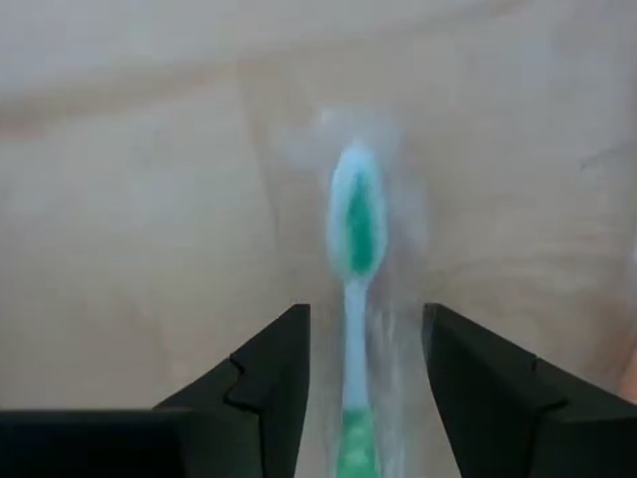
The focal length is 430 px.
Find: distance between gripper tips and the wrapped green toothbrush at column 356, row 239.

I estimate 0.020 m.

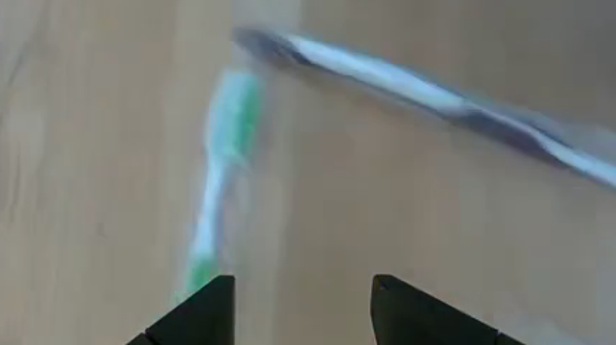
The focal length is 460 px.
Find: distance between gripper tips and the green toothbrush at column 224, row 163.

I estimate 0.065 m.

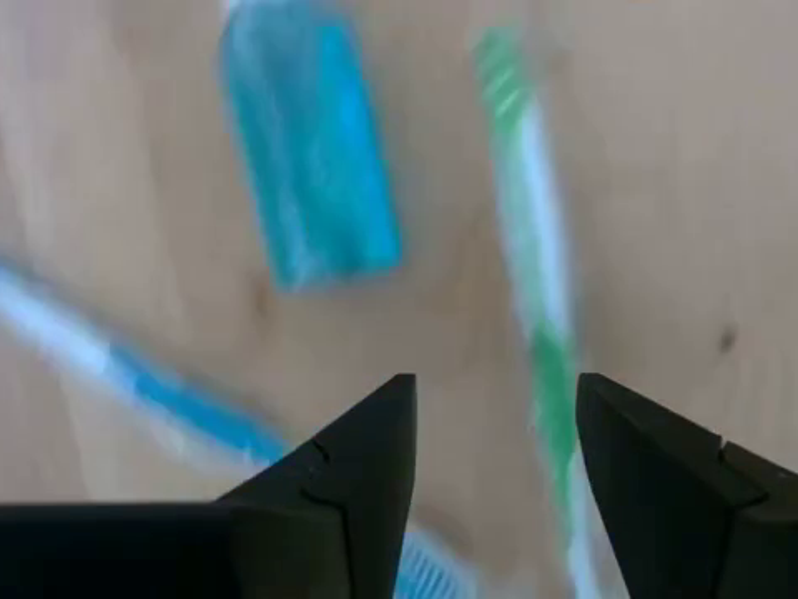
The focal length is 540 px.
Find: distance between gripper tips and the teal toothpaste tube at column 311, row 148.

I estimate 0.078 m.

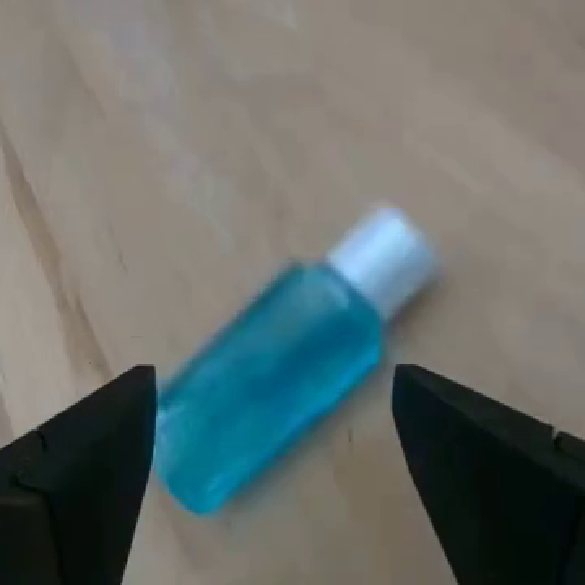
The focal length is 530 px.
Find: distance between gripper tips and the white cap.

I estimate 0.050 m.

